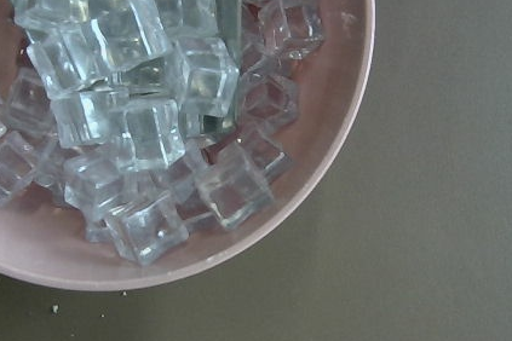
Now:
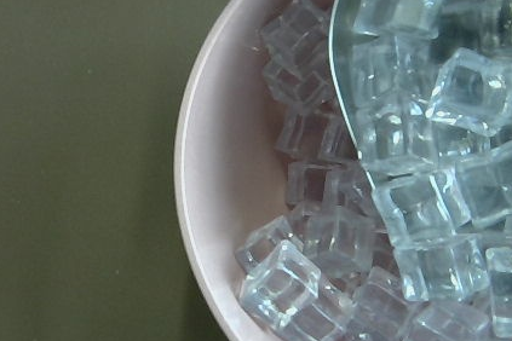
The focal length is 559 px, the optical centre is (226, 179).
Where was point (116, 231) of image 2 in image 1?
out of view
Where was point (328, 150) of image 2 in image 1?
hidden
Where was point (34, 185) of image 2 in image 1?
out of view
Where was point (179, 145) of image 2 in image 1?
out of view
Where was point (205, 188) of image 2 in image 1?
out of view
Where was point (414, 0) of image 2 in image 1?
out of view
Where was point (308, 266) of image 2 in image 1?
out of view
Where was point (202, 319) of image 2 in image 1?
out of view
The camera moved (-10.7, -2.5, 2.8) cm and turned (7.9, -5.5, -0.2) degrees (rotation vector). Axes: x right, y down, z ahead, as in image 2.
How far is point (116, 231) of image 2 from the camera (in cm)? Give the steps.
In image 1: out of view, so can't triangulate
Estimated depth ≈ 29.1 cm
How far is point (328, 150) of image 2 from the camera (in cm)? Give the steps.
In image 1: hidden, so can't triangulate
Estimated depth ≈ 25.0 cm
